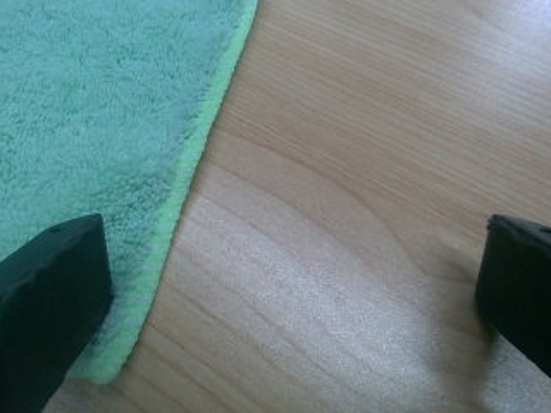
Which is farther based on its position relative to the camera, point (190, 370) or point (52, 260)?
point (190, 370)

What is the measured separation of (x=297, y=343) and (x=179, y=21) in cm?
11.4

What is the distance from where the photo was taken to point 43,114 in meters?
0.105

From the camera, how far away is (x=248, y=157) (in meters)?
0.116

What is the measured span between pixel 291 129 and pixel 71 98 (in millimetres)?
68

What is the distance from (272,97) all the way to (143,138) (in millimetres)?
46

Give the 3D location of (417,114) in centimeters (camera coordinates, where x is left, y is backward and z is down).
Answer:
(-4.7, -12.5, -3.0)

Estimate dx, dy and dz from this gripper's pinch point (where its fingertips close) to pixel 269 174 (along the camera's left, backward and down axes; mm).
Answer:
(6, 0, -16)

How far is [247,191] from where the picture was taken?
0.110 metres

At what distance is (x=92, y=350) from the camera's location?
8.9 cm

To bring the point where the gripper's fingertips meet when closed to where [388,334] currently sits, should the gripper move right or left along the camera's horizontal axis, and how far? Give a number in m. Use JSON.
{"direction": "right", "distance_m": 0.024}

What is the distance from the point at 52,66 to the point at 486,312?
0.475ft

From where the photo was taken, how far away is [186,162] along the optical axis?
0.371 feet

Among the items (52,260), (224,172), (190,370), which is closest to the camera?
(52,260)

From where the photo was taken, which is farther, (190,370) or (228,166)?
(228,166)

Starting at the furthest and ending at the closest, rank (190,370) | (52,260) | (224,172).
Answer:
(224,172) > (190,370) > (52,260)

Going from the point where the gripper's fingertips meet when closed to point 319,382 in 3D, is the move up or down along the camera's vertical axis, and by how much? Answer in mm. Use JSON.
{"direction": "down", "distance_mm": 35}

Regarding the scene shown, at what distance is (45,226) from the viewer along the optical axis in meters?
0.090

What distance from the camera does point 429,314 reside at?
0.317ft

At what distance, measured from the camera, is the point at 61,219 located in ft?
0.299

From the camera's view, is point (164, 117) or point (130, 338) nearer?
point (130, 338)

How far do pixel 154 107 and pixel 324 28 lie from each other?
75 millimetres

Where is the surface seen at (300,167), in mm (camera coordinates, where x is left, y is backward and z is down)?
(-7, -115, -12)

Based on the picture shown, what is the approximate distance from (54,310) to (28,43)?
0.103m

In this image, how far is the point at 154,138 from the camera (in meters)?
0.111

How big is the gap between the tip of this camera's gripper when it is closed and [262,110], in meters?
0.040

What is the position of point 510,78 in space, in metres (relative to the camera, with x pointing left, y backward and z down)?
(-0.082, -0.133, -0.045)
